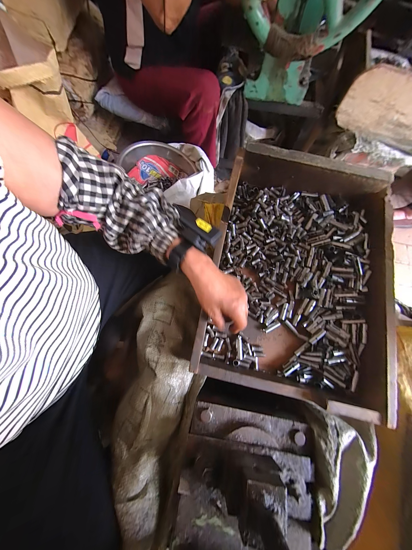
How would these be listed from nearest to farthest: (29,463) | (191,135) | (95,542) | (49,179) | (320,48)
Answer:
(49,179) < (95,542) < (29,463) < (320,48) < (191,135)

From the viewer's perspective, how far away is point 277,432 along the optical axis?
30.9cm

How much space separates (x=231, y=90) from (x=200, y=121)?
0.138 meters

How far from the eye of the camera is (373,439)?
1.011 feet

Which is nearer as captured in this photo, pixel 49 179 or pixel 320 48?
pixel 49 179

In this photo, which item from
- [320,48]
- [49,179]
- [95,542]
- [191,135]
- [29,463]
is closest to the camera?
[49,179]

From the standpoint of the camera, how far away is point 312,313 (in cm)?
36.0

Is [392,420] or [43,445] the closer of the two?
[392,420]

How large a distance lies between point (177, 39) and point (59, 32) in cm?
42.3

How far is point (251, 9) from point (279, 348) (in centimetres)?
82.4

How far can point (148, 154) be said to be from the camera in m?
0.723

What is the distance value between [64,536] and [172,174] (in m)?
0.974

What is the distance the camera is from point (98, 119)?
2.967ft

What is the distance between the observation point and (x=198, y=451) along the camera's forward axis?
27.9cm

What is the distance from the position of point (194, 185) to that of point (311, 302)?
54.2cm

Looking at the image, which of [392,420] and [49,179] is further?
[392,420]

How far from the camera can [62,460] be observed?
317 millimetres

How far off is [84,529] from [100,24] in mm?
1521

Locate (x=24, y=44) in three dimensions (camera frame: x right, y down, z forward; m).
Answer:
(-0.381, -0.483, 0.365)

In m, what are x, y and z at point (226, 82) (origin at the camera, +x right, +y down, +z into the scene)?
(0.072, -0.668, 0.606)

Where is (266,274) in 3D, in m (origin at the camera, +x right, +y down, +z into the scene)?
(0.138, -0.001, 0.395)

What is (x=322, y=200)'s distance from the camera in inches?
15.49

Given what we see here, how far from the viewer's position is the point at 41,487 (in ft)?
0.957
